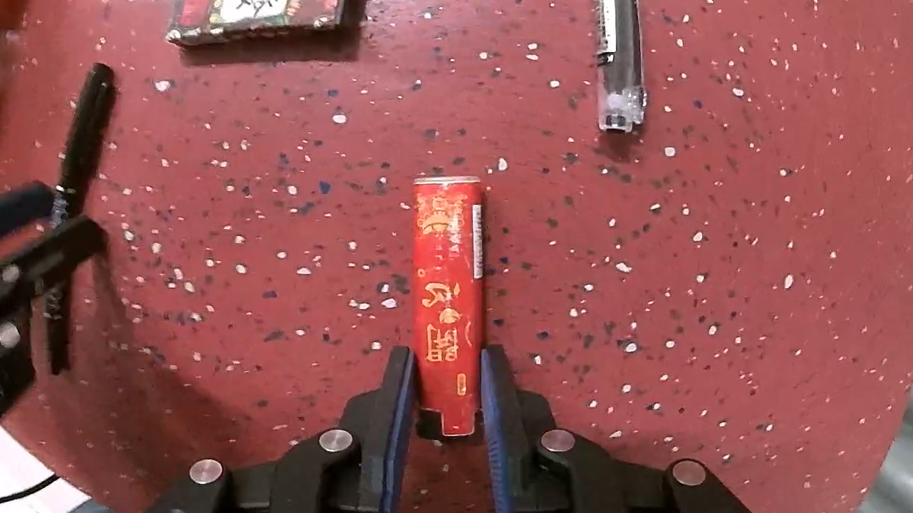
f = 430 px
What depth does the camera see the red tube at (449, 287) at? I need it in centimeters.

11.8 cm.

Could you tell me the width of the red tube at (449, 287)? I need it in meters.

0.020 m.

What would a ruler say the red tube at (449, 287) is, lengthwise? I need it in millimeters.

76 mm.

